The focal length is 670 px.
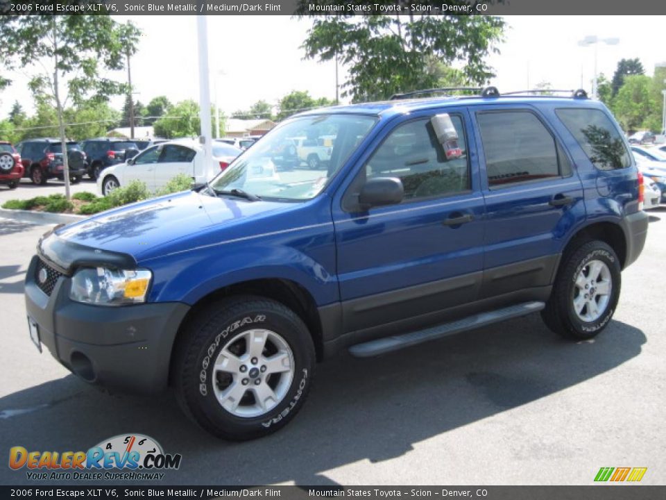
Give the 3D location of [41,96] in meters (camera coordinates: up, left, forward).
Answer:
(3.34, 6.35, 14.55)

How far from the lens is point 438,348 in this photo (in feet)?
18.0

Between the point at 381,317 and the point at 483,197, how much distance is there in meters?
1.17

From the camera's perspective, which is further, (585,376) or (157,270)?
(585,376)

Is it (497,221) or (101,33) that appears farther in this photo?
(101,33)

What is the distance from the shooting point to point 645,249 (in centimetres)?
940

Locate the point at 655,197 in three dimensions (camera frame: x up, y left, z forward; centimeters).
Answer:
(97, -596, 1236)

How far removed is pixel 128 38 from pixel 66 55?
1.52 meters

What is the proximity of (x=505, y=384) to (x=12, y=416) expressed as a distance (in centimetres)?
329

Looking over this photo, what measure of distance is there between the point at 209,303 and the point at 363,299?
98 centimetres

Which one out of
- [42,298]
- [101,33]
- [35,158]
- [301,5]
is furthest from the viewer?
[35,158]

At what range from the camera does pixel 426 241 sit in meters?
4.45

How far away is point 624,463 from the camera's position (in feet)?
11.7

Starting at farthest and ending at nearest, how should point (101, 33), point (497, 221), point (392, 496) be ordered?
point (101, 33)
point (497, 221)
point (392, 496)

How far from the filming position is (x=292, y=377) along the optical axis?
3.97 m

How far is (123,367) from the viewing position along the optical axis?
3.54 meters

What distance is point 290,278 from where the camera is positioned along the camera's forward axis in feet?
12.9

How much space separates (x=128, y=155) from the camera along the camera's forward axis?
2567 cm

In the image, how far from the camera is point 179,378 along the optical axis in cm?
365

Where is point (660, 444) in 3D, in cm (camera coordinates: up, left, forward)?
(-110, -185, 378)

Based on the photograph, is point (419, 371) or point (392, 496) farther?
point (419, 371)

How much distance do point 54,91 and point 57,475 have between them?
12.5 metres

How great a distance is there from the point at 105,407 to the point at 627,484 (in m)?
3.15
